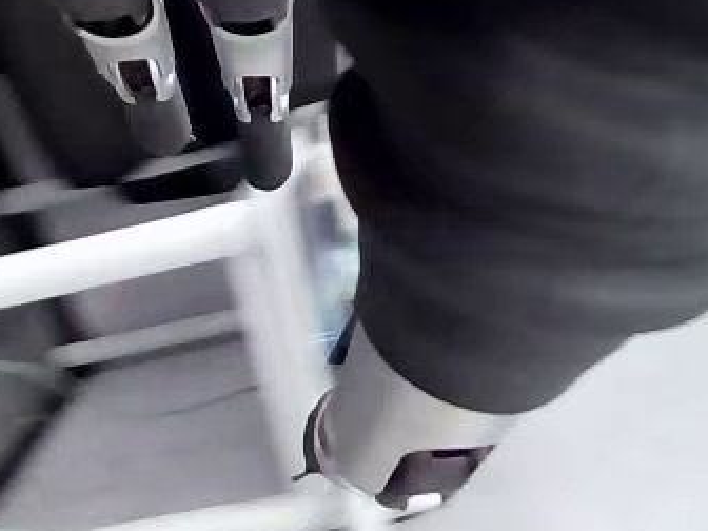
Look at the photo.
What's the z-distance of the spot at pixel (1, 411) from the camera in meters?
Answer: 1.177 m
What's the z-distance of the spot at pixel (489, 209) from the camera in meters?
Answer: 0.085 m
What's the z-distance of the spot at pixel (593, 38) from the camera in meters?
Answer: 0.059 m
